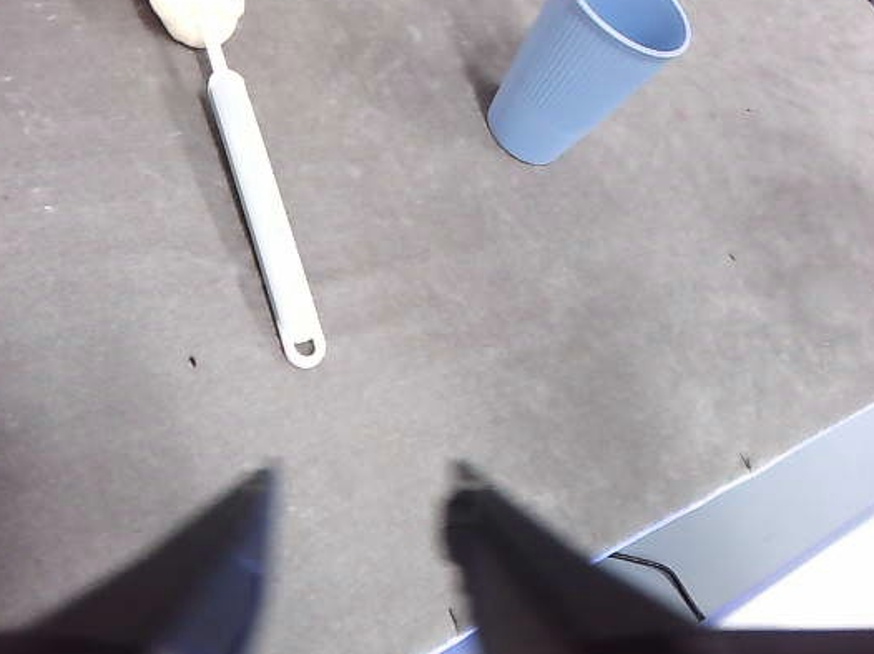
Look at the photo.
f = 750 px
Is it untrue that the handle is not right of the blue ribbed cup?
No.
Between the claim that the blue ribbed cup is further left than the handle and the claim that the handle is further left than the blue ribbed cup, which is correct, the second claim or the first claim?
The second claim.
